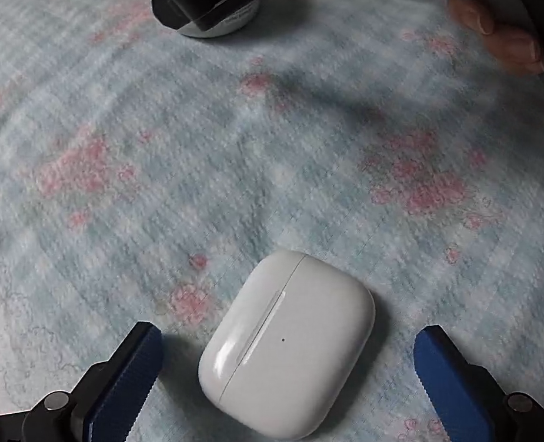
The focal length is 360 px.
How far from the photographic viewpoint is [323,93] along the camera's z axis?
197 millimetres

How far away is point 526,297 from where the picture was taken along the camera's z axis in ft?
0.48

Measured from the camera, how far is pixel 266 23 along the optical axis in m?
0.23

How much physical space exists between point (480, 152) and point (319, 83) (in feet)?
0.34

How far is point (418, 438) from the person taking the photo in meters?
0.12

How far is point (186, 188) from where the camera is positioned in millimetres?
168

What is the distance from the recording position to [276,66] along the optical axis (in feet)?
0.68

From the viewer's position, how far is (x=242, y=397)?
111 millimetres

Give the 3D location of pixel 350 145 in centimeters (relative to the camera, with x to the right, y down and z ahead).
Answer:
(4.0, -4.0, 18.1)

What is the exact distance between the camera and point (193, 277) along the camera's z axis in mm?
150

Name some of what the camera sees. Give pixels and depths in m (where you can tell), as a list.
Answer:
- white earbud case (287, 344): 0.117 m
- jar (220, 26)
- patterned bedspread (114, 178): 0.169 m

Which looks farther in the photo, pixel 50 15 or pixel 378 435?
pixel 50 15

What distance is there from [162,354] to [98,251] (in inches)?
2.31

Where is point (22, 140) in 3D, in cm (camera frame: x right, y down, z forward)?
(-15.5, -5.2, 18.1)

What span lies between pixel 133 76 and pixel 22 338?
0.532 feet

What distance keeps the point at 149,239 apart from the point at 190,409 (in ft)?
0.25

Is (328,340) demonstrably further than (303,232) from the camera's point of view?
No

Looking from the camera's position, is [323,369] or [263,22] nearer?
[323,369]
